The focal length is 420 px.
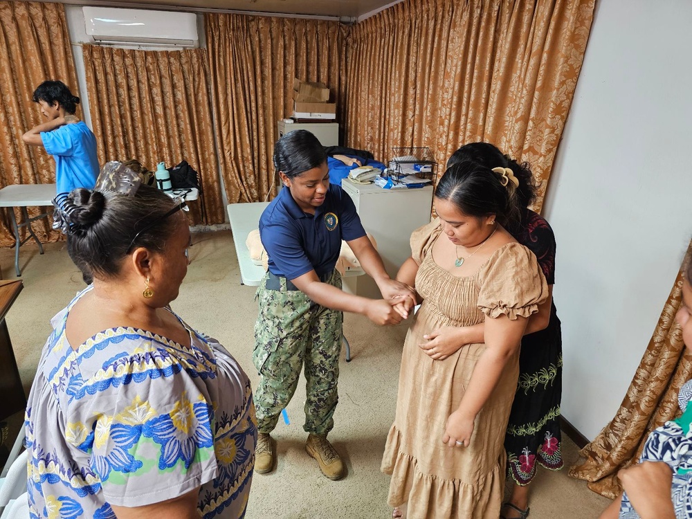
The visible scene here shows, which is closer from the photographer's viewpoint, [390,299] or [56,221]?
[56,221]

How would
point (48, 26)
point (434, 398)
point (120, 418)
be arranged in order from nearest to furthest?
1. point (120, 418)
2. point (434, 398)
3. point (48, 26)

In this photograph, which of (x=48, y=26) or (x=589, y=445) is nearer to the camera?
(x=589, y=445)

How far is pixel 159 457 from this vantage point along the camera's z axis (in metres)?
0.65

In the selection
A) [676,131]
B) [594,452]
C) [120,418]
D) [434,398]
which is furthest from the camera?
[594,452]

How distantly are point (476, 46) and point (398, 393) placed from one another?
6.88ft

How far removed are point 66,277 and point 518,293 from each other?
157 inches

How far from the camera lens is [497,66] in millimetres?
2314

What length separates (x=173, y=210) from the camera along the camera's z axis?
0.78 m

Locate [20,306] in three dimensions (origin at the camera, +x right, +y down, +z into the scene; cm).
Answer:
(-255, 37, 327)

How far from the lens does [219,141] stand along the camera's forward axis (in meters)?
4.68

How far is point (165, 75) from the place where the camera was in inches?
169

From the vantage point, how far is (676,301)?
152cm

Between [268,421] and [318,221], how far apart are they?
37.5 inches

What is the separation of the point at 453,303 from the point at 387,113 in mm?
2873

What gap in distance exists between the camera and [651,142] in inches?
63.7

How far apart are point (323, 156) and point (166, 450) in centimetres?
104

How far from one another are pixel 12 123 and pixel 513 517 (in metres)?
5.11

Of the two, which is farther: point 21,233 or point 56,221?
point 21,233

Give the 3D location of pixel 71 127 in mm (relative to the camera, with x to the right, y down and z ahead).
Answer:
(-1854, -891, 2830)

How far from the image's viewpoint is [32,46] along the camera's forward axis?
3.85 m

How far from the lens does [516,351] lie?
1288 mm

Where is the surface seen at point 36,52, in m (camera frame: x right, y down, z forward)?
(-2.86, -1.91, 3.87)
